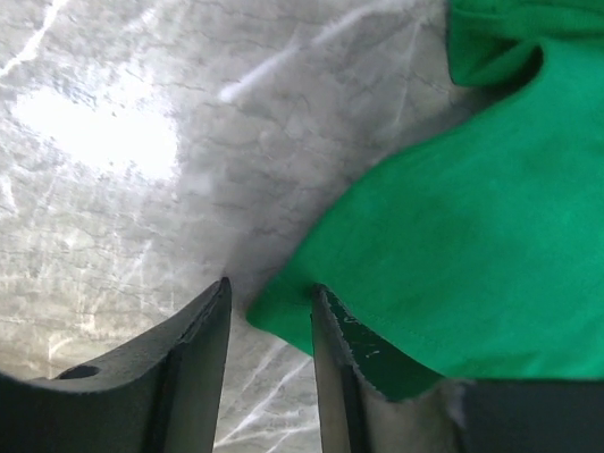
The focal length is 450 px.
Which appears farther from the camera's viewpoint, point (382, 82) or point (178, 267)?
point (178, 267)

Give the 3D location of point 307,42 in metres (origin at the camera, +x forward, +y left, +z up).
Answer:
(0.119, -0.001, 0.049)

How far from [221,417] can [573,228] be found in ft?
0.485

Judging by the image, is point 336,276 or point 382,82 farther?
point 336,276

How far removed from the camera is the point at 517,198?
0.139 m

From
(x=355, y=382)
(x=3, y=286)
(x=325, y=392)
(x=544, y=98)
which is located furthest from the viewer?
(x=3, y=286)

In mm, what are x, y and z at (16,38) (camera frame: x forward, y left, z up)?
(111, 73, 48)

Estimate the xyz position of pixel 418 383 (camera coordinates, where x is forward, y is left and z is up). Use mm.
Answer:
(71, -19, -25)

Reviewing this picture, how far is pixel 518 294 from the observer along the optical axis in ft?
0.510

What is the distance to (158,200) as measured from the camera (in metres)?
0.135

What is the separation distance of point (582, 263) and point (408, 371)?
109 millimetres

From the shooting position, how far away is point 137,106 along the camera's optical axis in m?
0.122

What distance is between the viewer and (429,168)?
5.21 inches

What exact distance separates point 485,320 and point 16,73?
6.50 inches

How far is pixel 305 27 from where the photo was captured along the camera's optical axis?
117 mm

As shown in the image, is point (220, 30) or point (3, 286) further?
point (3, 286)

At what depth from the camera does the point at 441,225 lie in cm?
14.2

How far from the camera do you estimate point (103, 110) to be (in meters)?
0.121

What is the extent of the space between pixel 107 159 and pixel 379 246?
0.087 m

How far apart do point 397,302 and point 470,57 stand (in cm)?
8.0

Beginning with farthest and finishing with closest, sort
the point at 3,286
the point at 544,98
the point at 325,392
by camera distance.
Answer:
the point at 3,286, the point at 544,98, the point at 325,392

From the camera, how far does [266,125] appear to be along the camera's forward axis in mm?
127

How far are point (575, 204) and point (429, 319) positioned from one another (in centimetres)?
5.9
